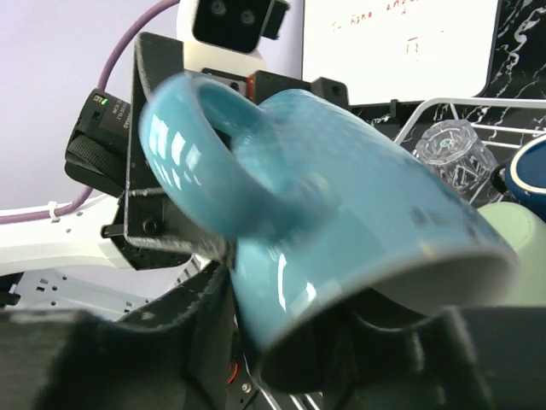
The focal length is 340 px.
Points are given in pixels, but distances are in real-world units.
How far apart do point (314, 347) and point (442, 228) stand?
0.056 metres

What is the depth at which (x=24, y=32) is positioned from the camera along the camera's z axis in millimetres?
555

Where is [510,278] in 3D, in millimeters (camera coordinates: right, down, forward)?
(66, 20, 94)

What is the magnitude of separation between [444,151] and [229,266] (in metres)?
0.354

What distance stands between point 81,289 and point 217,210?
46.7 cm

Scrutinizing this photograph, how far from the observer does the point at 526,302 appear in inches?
11.22

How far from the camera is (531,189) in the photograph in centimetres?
28.9

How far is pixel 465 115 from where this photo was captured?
1.663 feet

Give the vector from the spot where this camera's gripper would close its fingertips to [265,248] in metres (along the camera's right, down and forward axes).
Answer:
(-0.001, -0.009, -0.065)

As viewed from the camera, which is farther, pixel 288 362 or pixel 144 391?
pixel 288 362

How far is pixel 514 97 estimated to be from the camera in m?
0.467

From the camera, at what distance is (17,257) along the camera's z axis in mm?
309

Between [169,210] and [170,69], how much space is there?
6.5cm

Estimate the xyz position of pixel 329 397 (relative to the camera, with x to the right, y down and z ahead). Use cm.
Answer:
(1.5, 5.4, 9.5)

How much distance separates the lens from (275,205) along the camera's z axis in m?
0.082

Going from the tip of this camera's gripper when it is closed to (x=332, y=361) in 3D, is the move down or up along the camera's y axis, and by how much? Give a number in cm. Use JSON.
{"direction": "down", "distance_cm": 2.1}

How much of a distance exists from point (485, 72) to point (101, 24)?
63.7 centimetres

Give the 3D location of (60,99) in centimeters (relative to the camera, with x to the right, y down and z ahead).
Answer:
(-39.3, -19.8, 60.0)

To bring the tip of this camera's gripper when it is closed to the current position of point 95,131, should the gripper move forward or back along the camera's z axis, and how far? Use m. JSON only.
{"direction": "forward", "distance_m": 0.065}

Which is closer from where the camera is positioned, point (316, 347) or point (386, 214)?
point (386, 214)

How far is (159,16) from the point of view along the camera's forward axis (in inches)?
24.66

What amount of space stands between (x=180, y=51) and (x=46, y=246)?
9.43 inches

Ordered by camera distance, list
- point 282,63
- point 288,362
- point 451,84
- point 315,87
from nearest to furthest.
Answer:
point 288,362
point 315,87
point 451,84
point 282,63

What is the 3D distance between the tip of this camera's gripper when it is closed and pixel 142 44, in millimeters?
111

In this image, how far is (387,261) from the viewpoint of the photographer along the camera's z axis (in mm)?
78

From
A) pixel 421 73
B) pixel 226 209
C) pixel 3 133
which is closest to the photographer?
pixel 226 209
